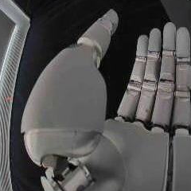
Q1. how far away is point (56, 27) from the camera in this shot
(Unit: m) Round it.
A1. Point (56, 27) has a depth from the camera of 1.3 metres.

Q2. Which is more close to camera, point (25, 59) or point (70, 25)?
A2. When point (25, 59) and point (70, 25) are compared by distance to the camera, the closer is point (70, 25).

Q3. camera to point (129, 3) distance pls
(Unit: m) Round it.
A3. From the lens, point (129, 3) is about 0.8 metres away.

Q4. Can you tell if point (184, 23) is more than 0.6 metres away from the camera? Yes or no?
A4. no

Q5. the depth at point (51, 33)? (Unit: m) Round it.
A5. The photo places point (51, 33) at a depth of 1.3 metres.

